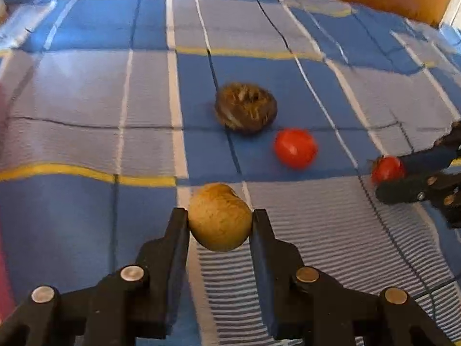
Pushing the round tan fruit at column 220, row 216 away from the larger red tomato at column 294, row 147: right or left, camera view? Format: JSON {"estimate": "left"}
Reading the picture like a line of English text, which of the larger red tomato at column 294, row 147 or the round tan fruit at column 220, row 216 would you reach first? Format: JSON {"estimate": "the round tan fruit"}
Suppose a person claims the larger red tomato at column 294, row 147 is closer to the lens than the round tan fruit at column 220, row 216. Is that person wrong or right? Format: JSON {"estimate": "wrong"}
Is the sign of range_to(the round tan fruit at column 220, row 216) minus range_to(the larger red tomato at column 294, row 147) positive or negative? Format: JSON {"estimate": "negative"}
